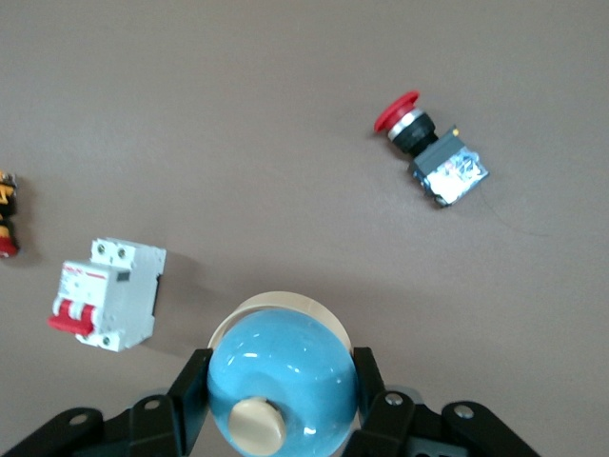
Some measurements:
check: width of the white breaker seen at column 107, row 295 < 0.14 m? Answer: yes
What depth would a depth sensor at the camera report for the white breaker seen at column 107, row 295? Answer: 0.243 m
